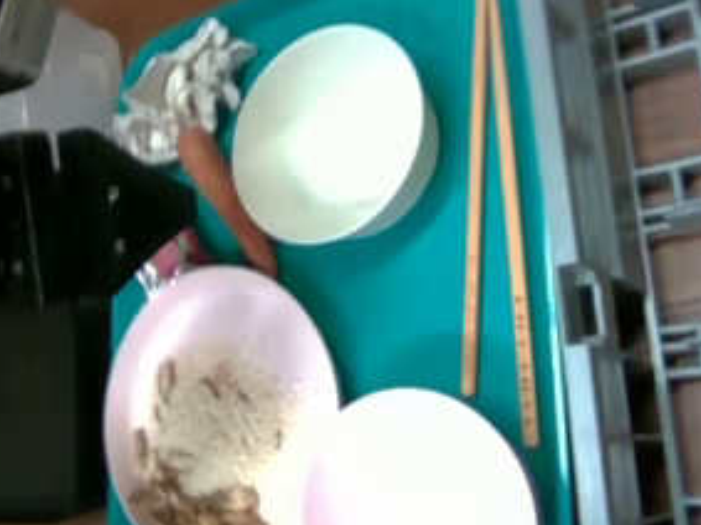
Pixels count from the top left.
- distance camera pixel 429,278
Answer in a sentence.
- In this image, the depth of pixel 429,278 is roughly 44.0 cm.
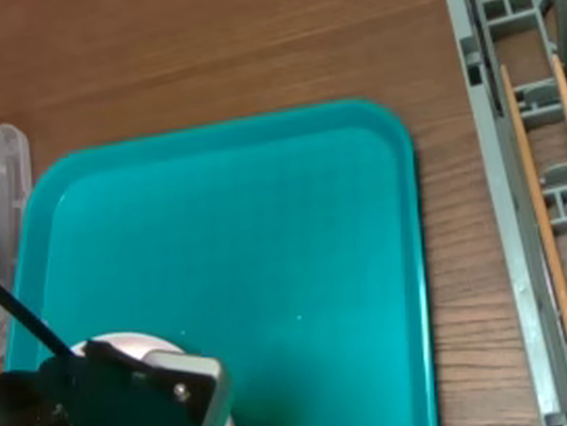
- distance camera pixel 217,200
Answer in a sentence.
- In this image, the depth of pixel 217,200 is roughly 49.7 cm.
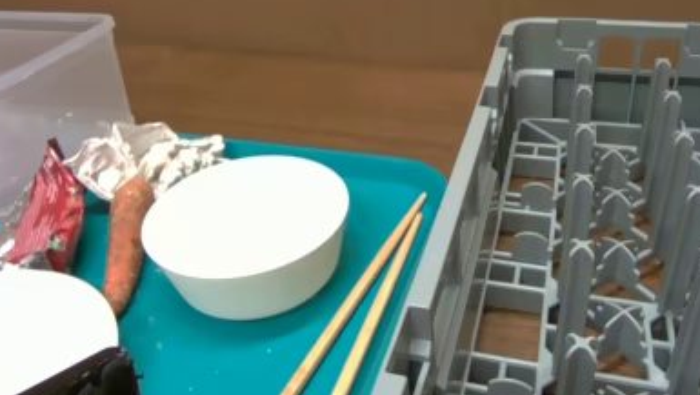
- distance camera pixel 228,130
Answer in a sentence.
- In this image, the depth of pixel 228,130 is roughly 56.1 cm.
